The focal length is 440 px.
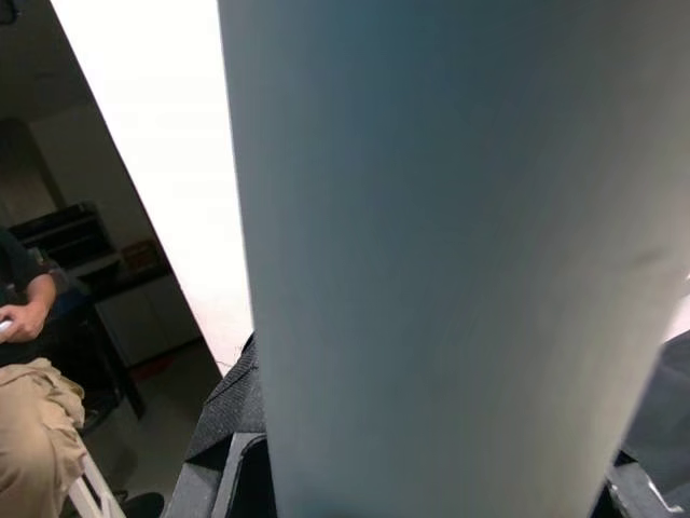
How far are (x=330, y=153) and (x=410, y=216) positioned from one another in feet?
0.034

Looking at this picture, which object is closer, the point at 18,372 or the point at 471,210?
the point at 471,210

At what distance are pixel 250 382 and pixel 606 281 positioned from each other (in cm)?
5.5

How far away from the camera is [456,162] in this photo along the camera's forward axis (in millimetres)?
43

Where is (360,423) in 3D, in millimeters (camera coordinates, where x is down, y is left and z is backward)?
(22, -2, -56)

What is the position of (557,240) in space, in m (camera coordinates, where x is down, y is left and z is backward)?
(-0.001, -0.022, -0.046)

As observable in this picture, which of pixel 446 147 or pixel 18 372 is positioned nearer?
pixel 446 147

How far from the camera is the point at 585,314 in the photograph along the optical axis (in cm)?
5.1

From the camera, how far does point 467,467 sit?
5.8 cm

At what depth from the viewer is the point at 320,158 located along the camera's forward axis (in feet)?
0.149

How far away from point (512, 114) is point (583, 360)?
32 mm

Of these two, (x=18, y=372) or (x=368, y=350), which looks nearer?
(x=368, y=350)

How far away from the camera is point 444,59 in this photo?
40mm

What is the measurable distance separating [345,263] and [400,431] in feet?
0.078

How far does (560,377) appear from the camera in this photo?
5.4cm

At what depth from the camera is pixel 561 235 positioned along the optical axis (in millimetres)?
46

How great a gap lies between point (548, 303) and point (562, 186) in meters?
0.014

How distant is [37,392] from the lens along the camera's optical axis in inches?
34.61

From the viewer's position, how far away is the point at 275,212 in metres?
0.050

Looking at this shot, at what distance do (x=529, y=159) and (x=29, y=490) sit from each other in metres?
1.069

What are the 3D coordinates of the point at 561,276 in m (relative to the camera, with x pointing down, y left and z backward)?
(0.003, -0.024, -0.048)
